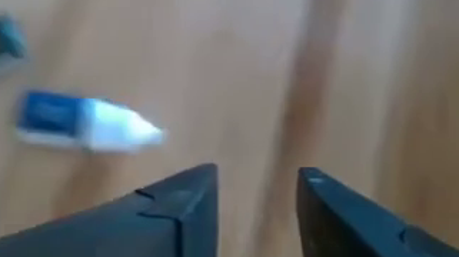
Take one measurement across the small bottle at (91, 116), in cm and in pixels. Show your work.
Real span ≈ 1.8 cm
Endpoints: (88, 148), (94, 99)
Span in the image = √((94 − 88)² + (148 − 99)²) = 49 px
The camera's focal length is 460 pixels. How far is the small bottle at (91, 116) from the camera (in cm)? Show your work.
Depth = focal length × real span ÷ span in the image = 460 × 1.8 ÷ 49 = 16.9 cm
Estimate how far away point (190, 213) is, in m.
0.078
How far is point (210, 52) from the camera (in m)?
0.187
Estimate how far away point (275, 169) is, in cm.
17.9
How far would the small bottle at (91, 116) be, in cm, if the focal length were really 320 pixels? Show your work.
Depth = focal length × real span ÷ span in the image = 320 × 1.8 ÷ 49 = 11.8 cm
